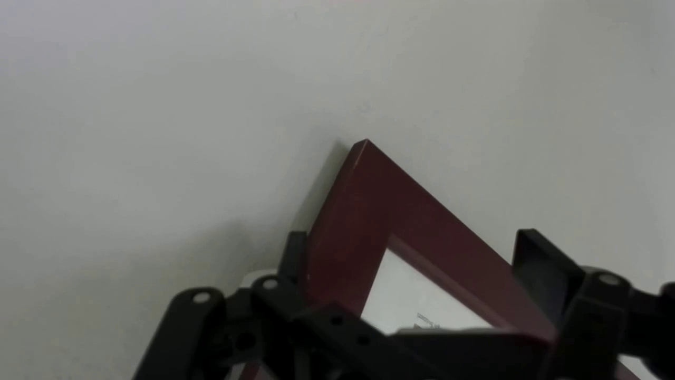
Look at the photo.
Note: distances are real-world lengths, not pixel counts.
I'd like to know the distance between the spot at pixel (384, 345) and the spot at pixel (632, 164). Close to 19 inches.
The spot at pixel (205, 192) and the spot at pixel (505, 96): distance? Roughly 10 inches in a straight line.
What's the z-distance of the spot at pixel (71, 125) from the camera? It's roughly 6 inches from the lens.
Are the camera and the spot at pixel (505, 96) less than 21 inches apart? Yep
